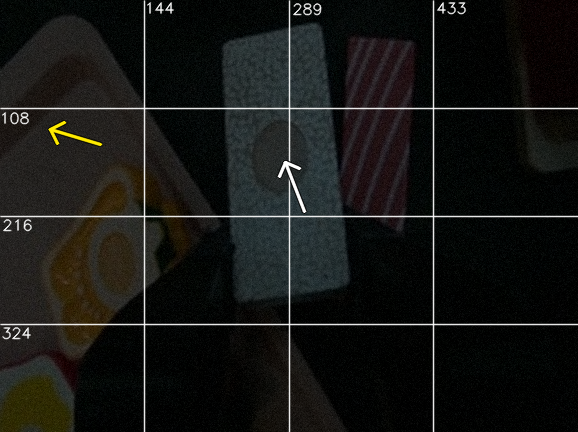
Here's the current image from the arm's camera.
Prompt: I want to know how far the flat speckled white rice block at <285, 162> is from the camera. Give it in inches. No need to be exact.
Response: 5 in

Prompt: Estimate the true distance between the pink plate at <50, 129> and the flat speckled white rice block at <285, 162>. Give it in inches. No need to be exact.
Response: 4 in

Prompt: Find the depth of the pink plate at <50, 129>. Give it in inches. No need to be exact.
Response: 7 in

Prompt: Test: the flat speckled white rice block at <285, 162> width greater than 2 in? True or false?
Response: False

